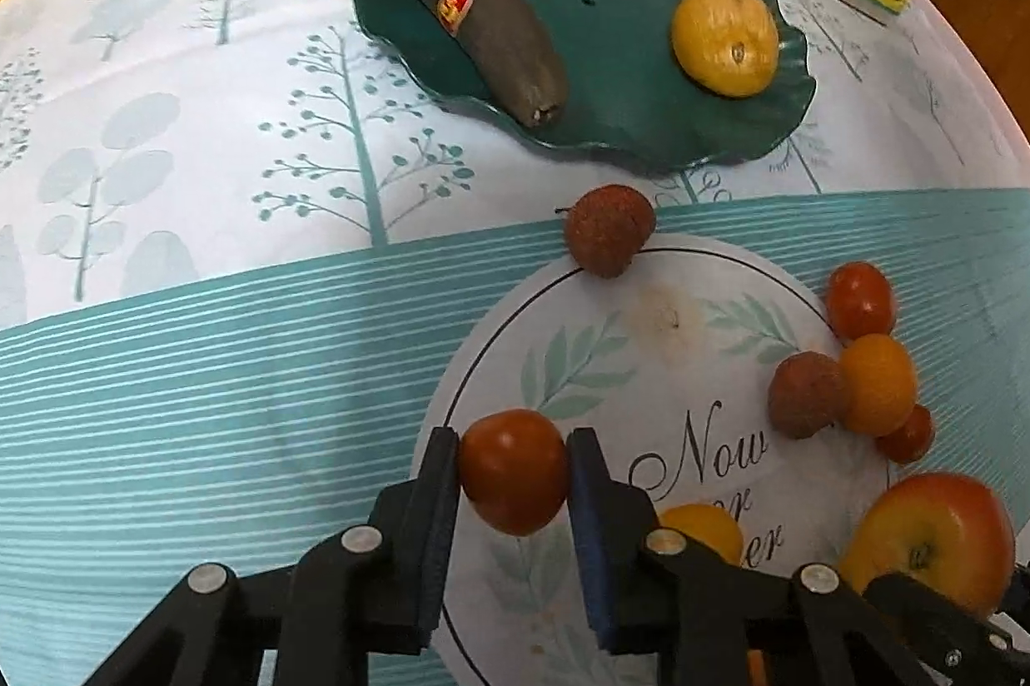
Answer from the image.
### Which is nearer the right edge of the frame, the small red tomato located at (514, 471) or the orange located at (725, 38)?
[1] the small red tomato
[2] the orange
[2] the orange

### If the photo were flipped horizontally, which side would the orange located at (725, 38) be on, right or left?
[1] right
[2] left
[2] left

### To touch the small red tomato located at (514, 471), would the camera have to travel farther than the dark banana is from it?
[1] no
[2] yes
[1] no

